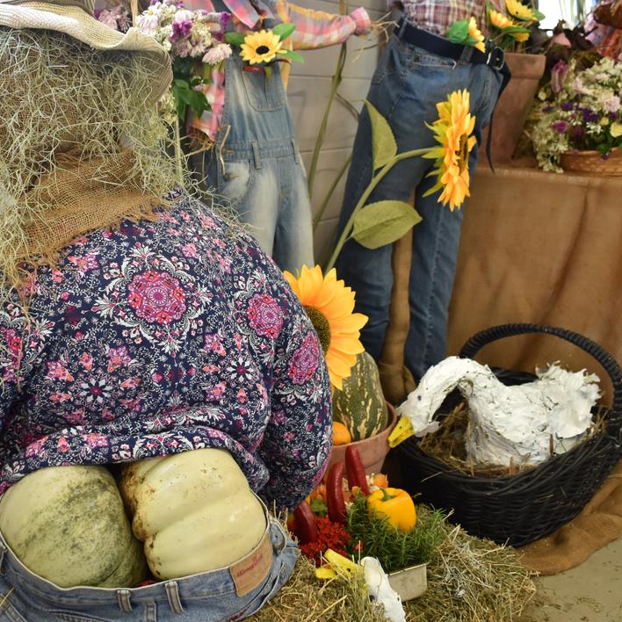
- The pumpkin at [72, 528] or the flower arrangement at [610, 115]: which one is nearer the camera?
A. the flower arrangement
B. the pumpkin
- B
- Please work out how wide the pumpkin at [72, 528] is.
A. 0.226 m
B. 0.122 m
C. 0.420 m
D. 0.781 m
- A
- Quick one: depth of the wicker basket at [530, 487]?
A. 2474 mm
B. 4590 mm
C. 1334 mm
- A
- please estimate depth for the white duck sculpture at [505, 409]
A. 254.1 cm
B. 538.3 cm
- A
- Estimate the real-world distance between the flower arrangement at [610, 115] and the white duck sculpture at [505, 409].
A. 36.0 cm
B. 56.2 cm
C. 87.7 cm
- C
